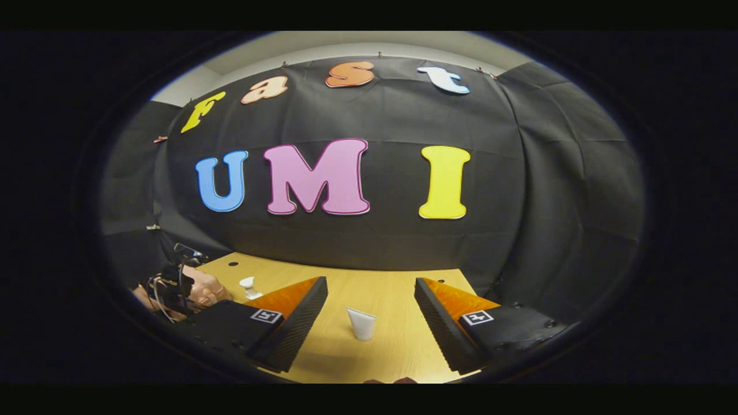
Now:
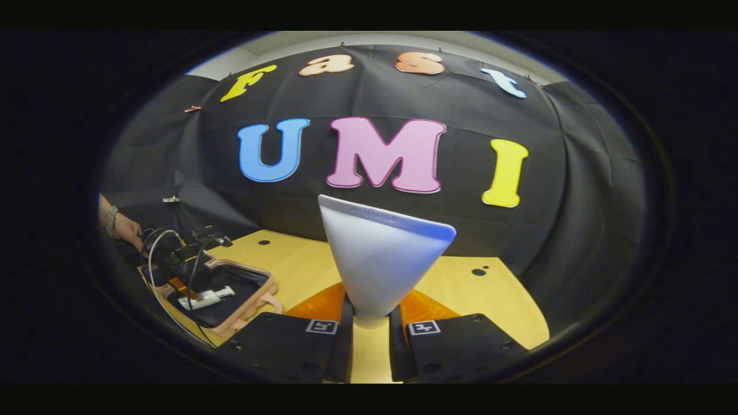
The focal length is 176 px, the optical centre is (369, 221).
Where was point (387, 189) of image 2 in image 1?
[320, 213]
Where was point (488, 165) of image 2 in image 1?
[422, 177]
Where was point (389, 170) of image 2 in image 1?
[317, 195]
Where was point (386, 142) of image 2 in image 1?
[311, 167]
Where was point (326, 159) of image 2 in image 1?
[265, 189]
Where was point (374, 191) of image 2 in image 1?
[309, 216]
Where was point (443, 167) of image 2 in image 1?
[370, 186]
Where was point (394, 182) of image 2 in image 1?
[324, 206]
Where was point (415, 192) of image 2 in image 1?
[346, 214]
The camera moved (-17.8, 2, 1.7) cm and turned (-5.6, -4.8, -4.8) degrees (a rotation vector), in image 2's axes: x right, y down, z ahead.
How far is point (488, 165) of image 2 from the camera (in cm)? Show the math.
Match in image 1: (422, 177)
Lens distortion: too large to triangulate
Depth ≈ 46.6 cm
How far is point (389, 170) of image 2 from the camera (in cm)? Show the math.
Match in image 1: (317, 195)
Lens distortion: too large to triangulate
Depth ≈ 53.6 cm
